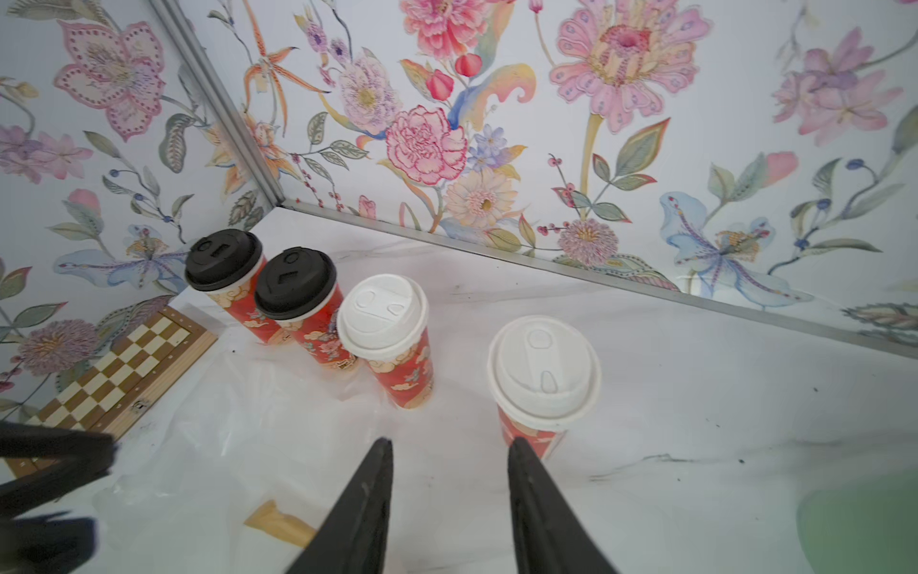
On which side, left or right, of the fingers is the white-lidded red cup?
A) left B) right
B
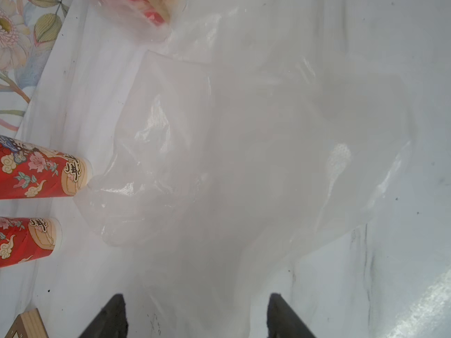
On which side, left or right, of the fingers is the empty bag at pixel (246, 171)?
A) right B) left
A
